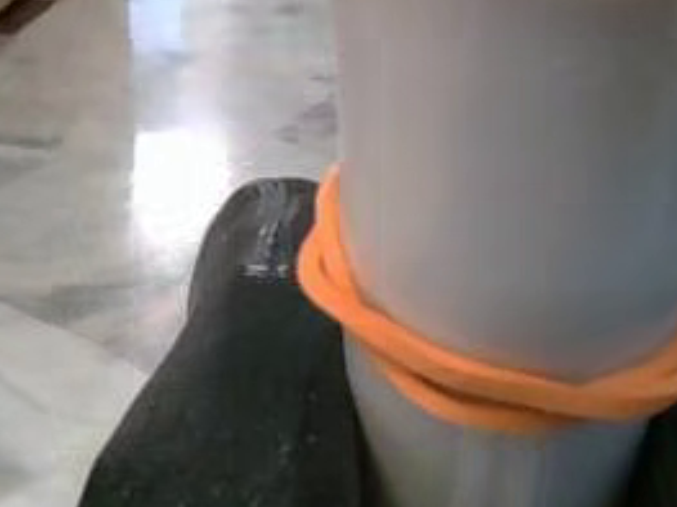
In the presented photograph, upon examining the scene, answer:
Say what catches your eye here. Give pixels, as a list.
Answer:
- orange rubber band (513,382)

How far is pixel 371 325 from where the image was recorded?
61mm

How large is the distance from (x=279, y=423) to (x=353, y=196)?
15 mm

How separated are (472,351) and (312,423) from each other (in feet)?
0.038

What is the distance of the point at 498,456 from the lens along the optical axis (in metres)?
0.064

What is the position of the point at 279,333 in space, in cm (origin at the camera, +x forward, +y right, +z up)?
(7.0, -0.4, -0.5)

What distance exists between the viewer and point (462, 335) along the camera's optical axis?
0.193 feet

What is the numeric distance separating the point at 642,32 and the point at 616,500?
3.4cm

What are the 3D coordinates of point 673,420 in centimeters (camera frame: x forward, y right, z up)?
(7.2, 2.3, -1.1)

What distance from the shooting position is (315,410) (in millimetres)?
65

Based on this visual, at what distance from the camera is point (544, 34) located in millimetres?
57

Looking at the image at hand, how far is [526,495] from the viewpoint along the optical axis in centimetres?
6.8

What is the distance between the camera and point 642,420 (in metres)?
0.069

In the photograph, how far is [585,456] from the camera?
0.066 metres

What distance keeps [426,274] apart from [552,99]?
0.041ft
